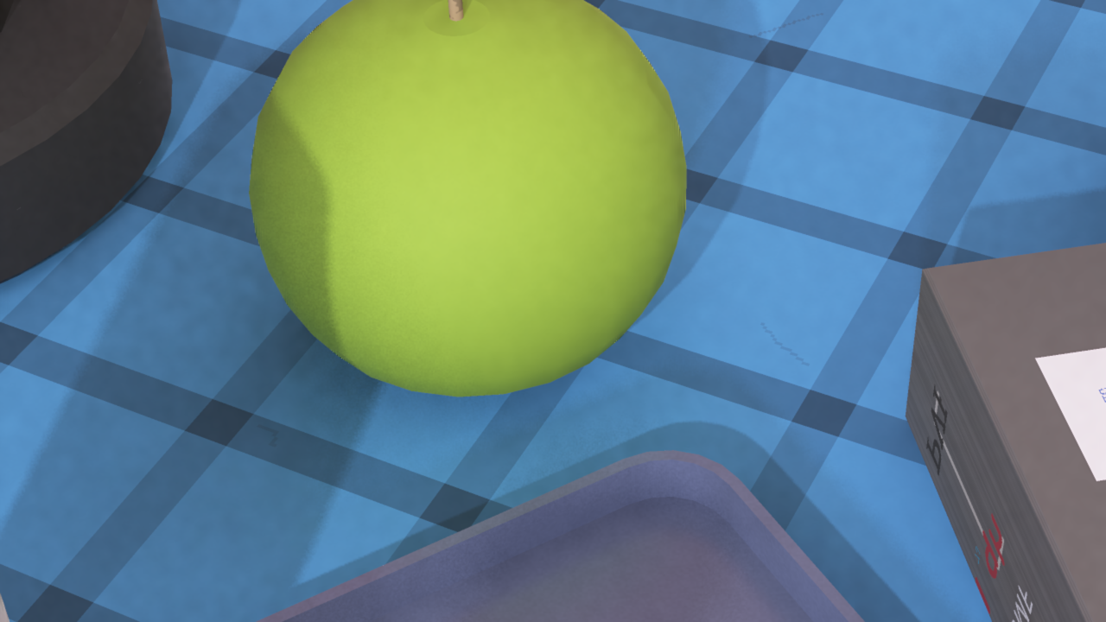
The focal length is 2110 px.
the spot at pixel (323, 319) depth (from camera) (inches)	14.9
the spot at pixel (1028, 297) z distance from camera (inches)	14.5
the spot at pixel (478, 222) z-depth (inches)	14.1
nearer of the spot at pixel (475, 475) and the spot at pixel (243, 200)	spot at pixel (475, 475)
